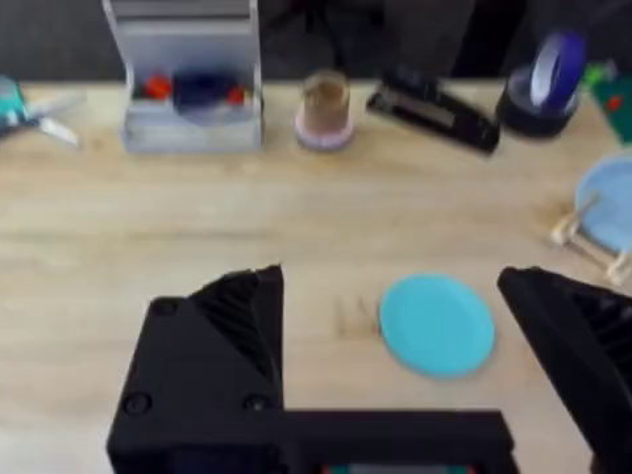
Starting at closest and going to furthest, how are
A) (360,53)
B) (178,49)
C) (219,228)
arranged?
(219,228) → (178,49) → (360,53)

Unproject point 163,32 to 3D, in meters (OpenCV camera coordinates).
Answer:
(-0.188, -0.253, 0.584)

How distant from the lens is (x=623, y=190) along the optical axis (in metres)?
0.521

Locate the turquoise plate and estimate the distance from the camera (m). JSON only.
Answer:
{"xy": [436, 324], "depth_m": 0.504}

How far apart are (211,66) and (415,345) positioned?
0.445 m

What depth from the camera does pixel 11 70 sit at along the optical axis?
205.7 cm

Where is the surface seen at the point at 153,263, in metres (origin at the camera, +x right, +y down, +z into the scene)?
(-0.184, 0.031, 0.532)

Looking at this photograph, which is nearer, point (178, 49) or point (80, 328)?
point (80, 328)

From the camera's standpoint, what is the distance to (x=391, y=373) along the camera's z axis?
47.7cm

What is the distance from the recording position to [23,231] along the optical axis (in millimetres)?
548

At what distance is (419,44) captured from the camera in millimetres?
2235

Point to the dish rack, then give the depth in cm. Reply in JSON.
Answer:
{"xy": [623, 267], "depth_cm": 54.2}

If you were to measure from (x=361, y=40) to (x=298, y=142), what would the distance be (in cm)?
177.0

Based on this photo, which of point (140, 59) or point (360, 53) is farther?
point (360, 53)

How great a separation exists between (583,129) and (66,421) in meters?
0.727

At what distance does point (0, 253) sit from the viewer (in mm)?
529

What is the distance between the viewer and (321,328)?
1.635 ft

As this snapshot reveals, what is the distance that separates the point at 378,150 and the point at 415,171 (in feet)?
0.190

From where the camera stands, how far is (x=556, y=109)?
630 mm
